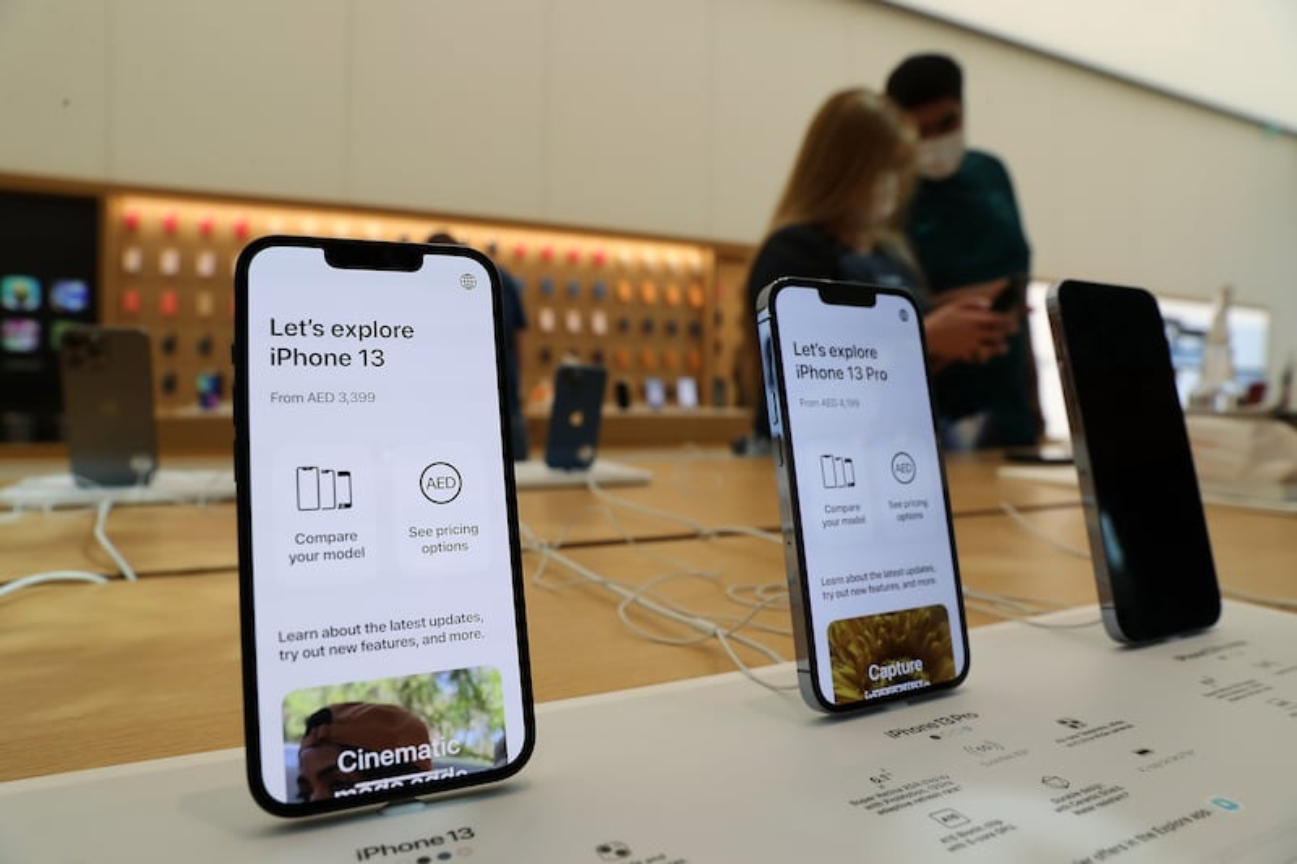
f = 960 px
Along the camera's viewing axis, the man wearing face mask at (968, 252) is 2134 mm out.
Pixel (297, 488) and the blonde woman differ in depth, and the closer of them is pixel (297, 488).
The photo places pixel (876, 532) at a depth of 530 mm.
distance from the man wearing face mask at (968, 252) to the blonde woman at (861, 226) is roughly 556 mm
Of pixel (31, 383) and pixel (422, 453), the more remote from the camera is pixel (31, 383).
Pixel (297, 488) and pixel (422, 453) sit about 59 mm from each other.
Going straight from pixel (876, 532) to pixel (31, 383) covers 2687 mm.
